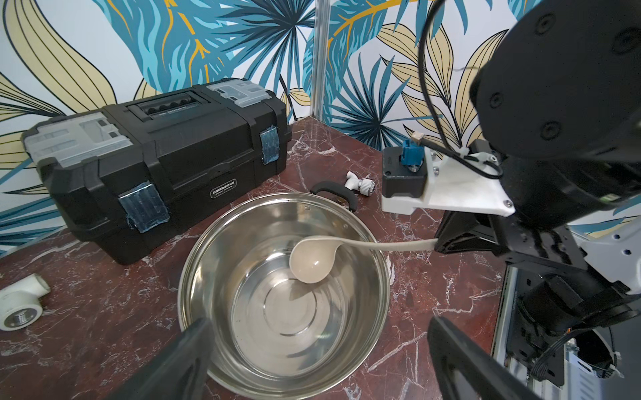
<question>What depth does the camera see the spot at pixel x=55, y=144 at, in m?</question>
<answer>0.31 m.</answer>
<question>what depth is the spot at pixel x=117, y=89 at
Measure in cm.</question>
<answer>43 cm.</answer>
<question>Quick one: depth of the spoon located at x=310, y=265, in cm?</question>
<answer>38 cm.</answer>
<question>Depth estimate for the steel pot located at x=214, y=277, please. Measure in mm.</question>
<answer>322 mm.</answer>
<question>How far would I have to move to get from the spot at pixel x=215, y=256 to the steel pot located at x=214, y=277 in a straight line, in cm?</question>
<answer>3 cm.</answer>
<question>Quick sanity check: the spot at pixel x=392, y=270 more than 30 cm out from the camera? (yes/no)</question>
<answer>Yes.</answer>
